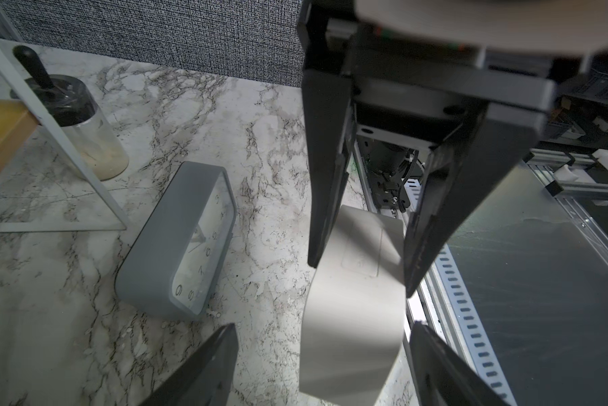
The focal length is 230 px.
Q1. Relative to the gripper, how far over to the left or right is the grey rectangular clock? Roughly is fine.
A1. 12cm to the left

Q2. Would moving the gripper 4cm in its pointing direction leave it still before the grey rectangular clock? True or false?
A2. true

